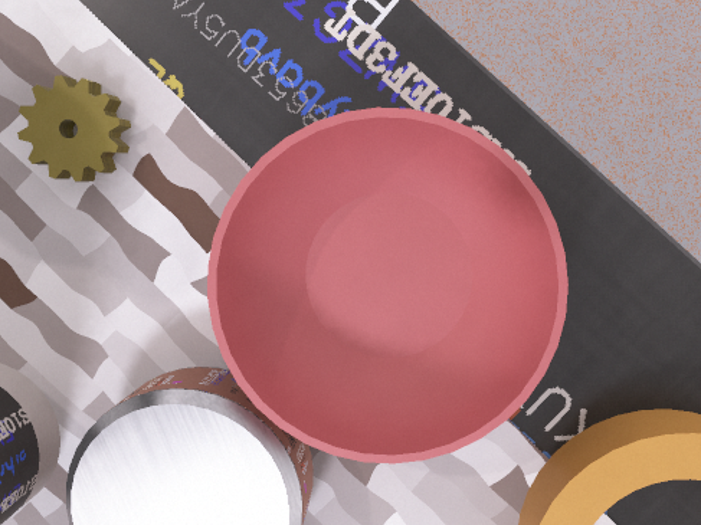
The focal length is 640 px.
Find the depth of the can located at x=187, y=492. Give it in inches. I'd say 8.8 in.
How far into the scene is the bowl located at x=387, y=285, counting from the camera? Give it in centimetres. I'd say 24.1 cm.
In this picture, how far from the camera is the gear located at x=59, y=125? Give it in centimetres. Approximately 23.9 cm.
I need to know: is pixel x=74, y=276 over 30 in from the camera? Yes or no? no
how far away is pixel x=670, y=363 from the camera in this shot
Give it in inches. Roughly 9.4 in.
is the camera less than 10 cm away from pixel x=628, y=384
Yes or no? no
